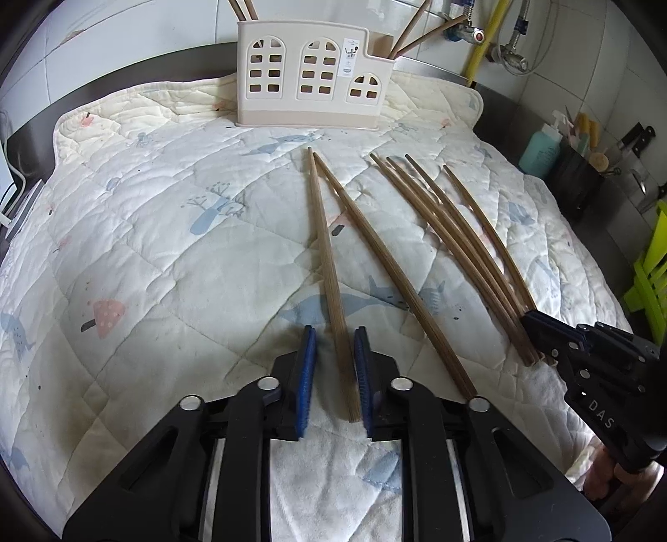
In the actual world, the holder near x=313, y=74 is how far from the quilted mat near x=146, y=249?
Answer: 25.4 centimetres.
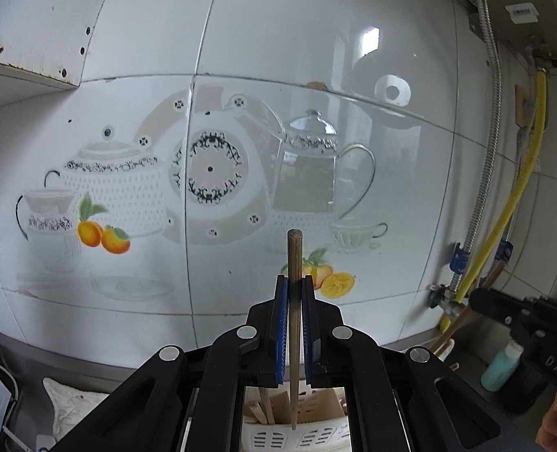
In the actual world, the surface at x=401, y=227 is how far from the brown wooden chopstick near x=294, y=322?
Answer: 23.5 centimetres.
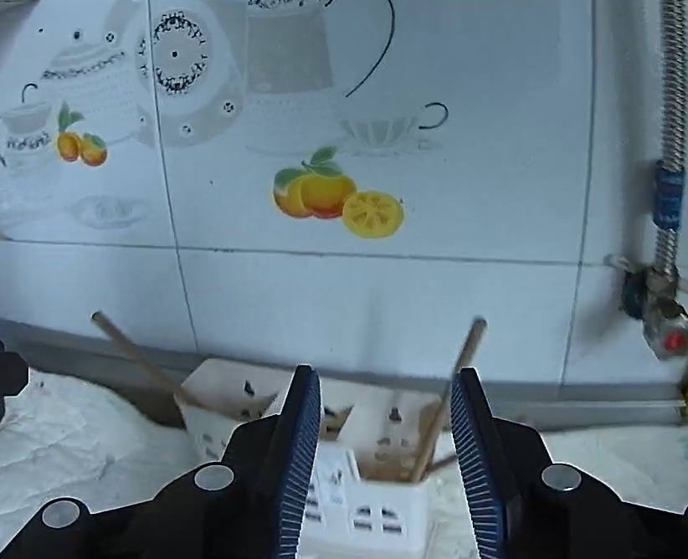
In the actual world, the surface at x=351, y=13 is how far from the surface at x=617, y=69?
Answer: 18.5 centimetres.
